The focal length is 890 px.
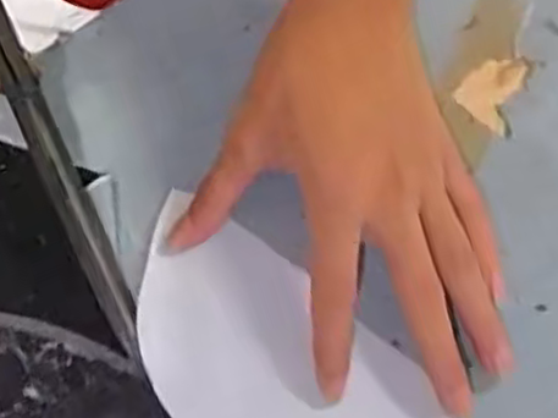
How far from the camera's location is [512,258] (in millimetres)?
387

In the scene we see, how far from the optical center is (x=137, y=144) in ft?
1.351

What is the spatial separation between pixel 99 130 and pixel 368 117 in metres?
0.133

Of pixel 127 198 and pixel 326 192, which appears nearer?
pixel 326 192

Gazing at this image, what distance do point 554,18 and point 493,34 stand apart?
2.7 cm

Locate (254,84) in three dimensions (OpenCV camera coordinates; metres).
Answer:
(-0.010, -0.051, 0.363)

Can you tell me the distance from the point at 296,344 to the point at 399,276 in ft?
0.178

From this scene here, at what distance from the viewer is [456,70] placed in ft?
1.342

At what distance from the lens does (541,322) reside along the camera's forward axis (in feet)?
1.256

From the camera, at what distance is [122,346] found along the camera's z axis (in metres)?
0.385

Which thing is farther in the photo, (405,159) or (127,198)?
(127,198)

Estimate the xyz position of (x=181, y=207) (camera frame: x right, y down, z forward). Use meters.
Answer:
(-0.044, -0.001, 0.394)

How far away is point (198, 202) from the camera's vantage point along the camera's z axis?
0.384 m

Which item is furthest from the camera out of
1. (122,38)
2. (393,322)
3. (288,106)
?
(122,38)

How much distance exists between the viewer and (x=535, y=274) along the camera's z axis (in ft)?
1.268

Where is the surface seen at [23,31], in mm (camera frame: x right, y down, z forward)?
(-347, -241, 1184)

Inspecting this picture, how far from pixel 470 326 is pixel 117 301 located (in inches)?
5.86

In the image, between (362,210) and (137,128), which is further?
(137,128)

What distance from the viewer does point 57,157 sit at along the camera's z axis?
1.271ft

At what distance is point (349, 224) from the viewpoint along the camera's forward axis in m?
0.357

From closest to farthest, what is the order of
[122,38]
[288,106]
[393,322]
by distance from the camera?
[288,106] → [393,322] → [122,38]

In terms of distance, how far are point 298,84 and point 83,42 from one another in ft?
0.427

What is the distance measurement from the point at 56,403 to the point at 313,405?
0.370 ft
